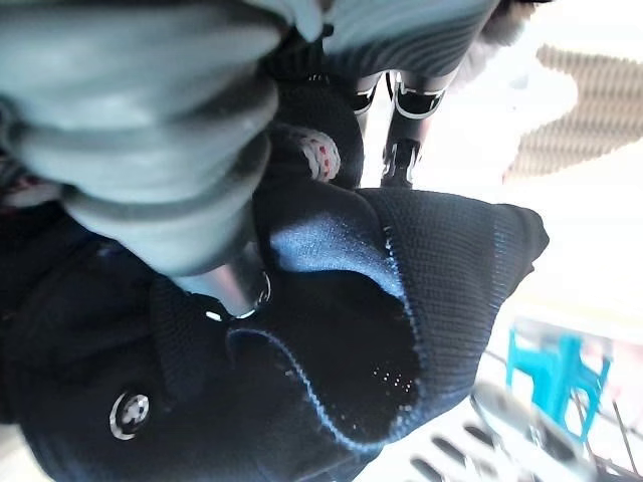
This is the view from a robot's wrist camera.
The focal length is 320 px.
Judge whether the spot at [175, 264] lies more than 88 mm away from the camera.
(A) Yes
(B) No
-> B
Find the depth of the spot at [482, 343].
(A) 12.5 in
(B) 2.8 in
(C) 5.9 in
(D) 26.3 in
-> B
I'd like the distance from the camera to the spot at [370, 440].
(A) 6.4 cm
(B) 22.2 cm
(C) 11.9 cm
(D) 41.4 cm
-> A
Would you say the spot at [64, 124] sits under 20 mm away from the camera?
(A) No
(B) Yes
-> A
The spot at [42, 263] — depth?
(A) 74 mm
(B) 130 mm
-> A
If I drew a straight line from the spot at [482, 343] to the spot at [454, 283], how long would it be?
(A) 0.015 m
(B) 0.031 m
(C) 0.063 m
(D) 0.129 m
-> A
